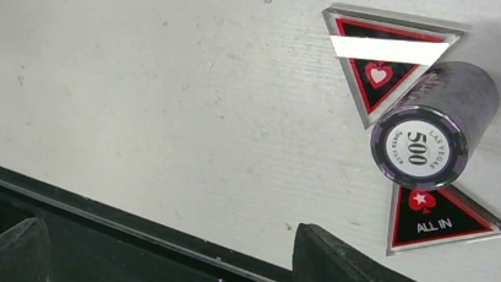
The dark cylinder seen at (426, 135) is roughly 36 millimetres across.
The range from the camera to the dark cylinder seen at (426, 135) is 221 millimetres.
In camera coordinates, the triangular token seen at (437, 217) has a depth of 298 millimetres.
